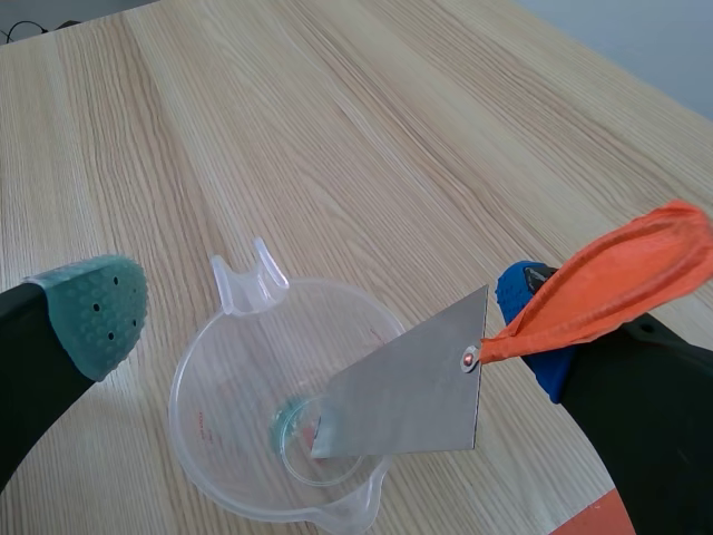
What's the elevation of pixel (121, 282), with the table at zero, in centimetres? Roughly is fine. 17 centimetres
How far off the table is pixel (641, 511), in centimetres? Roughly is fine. 17 centimetres
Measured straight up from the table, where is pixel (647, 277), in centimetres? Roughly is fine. 18 centimetres
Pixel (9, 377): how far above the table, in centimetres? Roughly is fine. 18 centimetres
